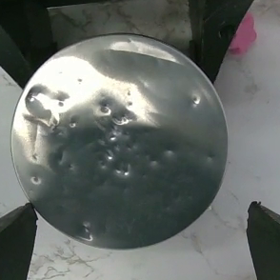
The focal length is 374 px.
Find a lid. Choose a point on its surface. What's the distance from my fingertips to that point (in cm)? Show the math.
Where the fingertips would meet: pixel (140, 220), depth ≈ 14.9 cm
Lid: pixel (118, 139), depth ≈ 14.1 cm
Forward = object depth - fingertip depth = 14.1 - 14.9 = -0.8 cm
Right of the fingertips ≈ -0.8 cm
Down from the fingertips ≈ -3.2 cm
Total distance = √(forward² + right² + down²) = √((-0.8)² + (-0.8)² + (-3.2)²) = 3.4 cm
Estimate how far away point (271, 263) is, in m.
0.122
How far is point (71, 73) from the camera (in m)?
0.141
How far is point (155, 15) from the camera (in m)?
0.229
